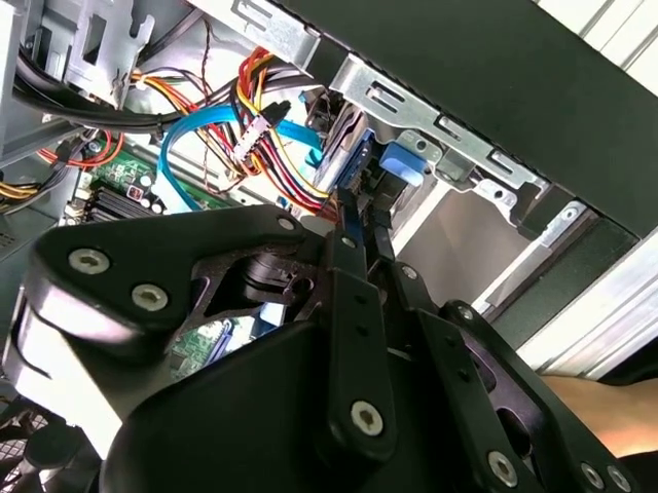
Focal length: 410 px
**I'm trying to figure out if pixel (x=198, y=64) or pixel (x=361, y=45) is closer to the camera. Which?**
Pixel (x=361, y=45)

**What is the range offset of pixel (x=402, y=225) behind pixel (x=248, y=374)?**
10 cm

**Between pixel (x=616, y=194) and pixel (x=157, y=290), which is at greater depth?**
Pixel (x=616, y=194)

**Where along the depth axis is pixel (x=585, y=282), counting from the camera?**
15 cm

